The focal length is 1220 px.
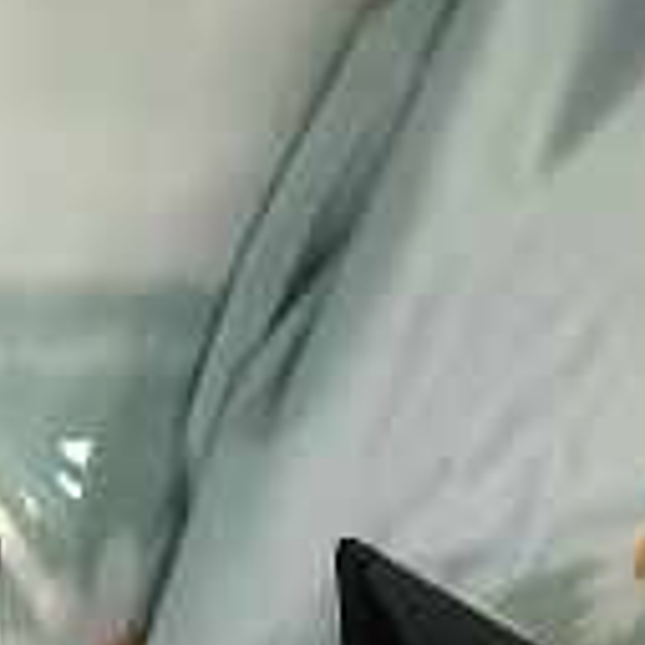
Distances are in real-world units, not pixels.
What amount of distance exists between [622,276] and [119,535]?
0.201 m

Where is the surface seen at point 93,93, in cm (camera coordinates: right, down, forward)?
(-4.7, -4.7, 24.9)

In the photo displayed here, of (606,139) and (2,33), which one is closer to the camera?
(2,33)

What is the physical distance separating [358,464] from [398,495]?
30mm

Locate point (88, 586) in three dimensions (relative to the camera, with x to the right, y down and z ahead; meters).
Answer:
(-0.061, 0.069, 0.313)

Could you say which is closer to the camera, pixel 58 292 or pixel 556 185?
pixel 58 292

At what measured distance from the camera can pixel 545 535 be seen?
0.473m

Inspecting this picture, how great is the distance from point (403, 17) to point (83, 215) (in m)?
0.095

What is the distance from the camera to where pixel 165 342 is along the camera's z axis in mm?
292

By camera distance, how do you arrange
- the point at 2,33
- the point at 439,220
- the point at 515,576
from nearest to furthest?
1. the point at 2,33
2. the point at 439,220
3. the point at 515,576

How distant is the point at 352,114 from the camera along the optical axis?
30.2 centimetres

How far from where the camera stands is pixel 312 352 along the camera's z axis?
0.331 metres

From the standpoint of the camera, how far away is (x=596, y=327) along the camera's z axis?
426 mm

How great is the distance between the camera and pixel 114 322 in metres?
0.278

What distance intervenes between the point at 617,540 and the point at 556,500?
0.071 metres

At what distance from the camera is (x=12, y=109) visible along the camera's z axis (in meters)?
0.237

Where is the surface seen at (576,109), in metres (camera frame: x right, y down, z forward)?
(0.072, -0.061, 0.363)

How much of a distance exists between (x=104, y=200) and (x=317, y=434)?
0.374ft

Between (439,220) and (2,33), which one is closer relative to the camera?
(2,33)

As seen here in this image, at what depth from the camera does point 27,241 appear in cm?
25.2

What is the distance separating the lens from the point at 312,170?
30.0 centimetres

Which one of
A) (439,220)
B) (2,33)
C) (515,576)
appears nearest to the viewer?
(2,33)

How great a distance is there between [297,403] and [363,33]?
101mm
